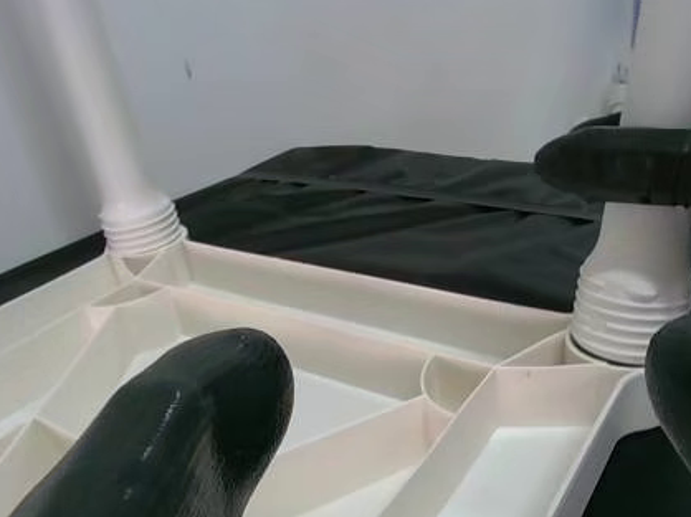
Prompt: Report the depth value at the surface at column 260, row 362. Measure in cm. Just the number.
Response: 9.1

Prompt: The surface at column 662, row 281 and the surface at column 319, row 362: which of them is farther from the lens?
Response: surface at column 319, row 362

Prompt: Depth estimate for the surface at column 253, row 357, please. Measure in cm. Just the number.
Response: 9.0

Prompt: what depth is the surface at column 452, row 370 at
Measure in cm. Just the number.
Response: 30.2

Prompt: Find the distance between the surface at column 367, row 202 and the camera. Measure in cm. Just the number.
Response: 62.2

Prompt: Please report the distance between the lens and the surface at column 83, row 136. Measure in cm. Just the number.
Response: 42.8

